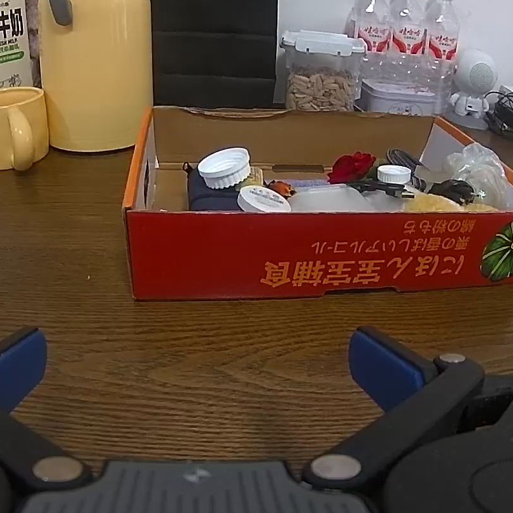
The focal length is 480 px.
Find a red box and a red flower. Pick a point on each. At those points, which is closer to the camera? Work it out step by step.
Red box: pixel (182, 254), depth ≈ 29.8 cm
Red flower: pixel (348, 168), depth ≈ 39.4 cm
Comparison: 29.8 < 39.4
Closer to the camera: red box
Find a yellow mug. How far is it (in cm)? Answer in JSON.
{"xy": [9, 131], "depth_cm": 48.6}
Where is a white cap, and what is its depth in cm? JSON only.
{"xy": [256, 194], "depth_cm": 35.3}
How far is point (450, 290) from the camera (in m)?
0.326
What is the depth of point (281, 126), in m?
0.494
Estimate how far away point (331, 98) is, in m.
0.637
